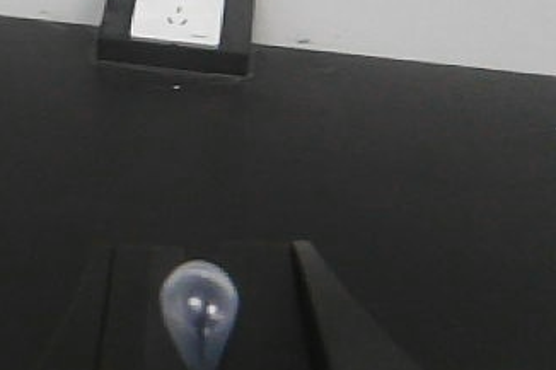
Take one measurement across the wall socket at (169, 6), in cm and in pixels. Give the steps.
Physical size: about 8.5 cm
Edge pixels: (135, 2), (223, 13)
Size in the image = sqrt((223 - 135)^2 + (13 - 2)^2) = 89 px
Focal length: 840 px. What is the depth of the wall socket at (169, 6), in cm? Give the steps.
Depth = focal length * physical size / size in the image = 840 * 8.5 / 89 = 80.2 cm
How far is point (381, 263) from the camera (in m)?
0.540
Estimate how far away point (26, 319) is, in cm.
46.2
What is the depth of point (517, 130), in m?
0.737
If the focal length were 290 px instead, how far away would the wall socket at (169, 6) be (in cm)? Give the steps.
Depth = focal length * physical size / size in the image = 290 * 8.5 / 89 = 27.7 cm
